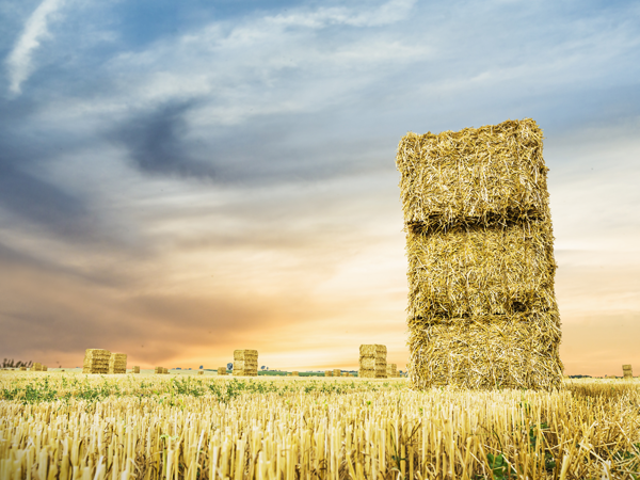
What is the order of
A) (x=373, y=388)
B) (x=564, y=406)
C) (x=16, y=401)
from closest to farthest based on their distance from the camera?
(x=564, y=406), (x=16, y=401), (x=373, y=388)

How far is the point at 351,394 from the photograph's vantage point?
6641 millimetres

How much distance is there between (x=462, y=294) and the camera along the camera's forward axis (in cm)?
832

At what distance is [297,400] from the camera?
203 inches

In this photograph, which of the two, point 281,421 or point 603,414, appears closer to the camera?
point 281,421

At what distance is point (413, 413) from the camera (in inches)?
139

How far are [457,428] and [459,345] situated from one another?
5305 mm

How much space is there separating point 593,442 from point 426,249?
5.55 meters

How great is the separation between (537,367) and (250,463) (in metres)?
7.20

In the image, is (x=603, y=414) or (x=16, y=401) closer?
(x=603, y=414)

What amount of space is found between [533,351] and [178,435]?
7.19 m

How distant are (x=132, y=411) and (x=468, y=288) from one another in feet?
20.7

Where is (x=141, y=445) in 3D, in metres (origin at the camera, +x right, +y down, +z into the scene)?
(-1.07, 1.23, 2.52)

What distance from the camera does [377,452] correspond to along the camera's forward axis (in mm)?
2504

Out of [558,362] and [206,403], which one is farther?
[558,362]

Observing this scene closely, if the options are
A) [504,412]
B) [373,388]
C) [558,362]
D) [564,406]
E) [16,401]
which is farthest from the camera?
[373,388]

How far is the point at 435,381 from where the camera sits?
8234mm

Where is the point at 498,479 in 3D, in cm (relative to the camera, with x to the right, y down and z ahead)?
(116, 156, 275)

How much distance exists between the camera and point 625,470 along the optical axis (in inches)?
101

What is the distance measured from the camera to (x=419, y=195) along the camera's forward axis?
8789 mm

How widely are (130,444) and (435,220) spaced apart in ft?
24.0

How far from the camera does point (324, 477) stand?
90.4 inches

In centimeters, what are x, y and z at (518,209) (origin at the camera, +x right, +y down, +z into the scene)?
(391, -60, 830)
